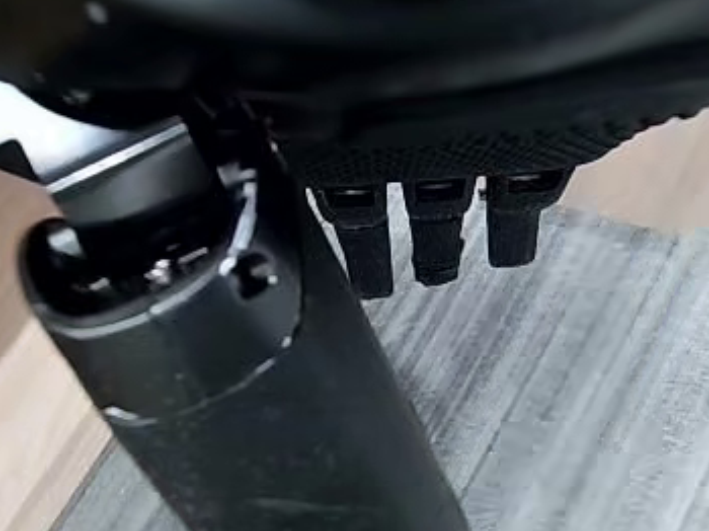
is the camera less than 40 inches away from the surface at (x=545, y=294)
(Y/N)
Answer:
Y
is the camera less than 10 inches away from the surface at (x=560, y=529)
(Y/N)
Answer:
N
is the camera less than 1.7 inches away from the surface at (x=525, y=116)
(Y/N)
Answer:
N
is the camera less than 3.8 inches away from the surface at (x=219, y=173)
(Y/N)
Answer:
Y
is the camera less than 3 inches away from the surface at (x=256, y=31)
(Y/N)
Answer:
Y
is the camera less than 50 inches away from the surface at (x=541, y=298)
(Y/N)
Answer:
Y
